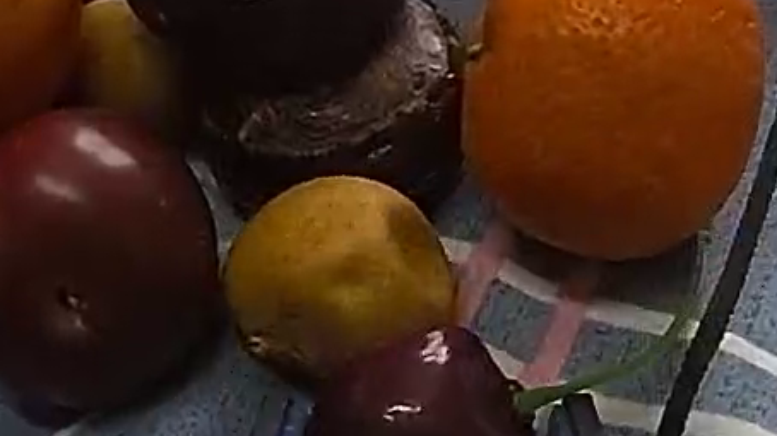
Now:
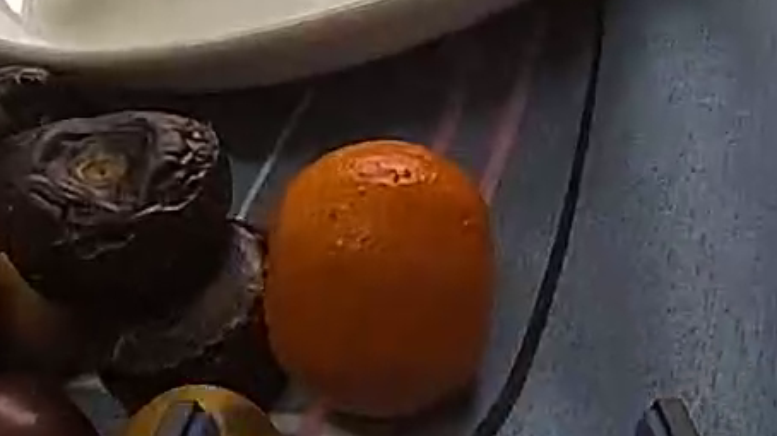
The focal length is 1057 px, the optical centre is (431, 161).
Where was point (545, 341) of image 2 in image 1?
out of view
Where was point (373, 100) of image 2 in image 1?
out of view
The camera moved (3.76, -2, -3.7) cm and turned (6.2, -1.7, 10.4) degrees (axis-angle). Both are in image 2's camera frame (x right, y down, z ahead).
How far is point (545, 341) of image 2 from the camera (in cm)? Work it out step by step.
In image 1: out of view, so can't triangulate
Depth by eye ≈ 18.3 cm
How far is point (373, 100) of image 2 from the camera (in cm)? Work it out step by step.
In image 1: out of view, so can't triangulate
Depth by eye ≈ 24.7 cm
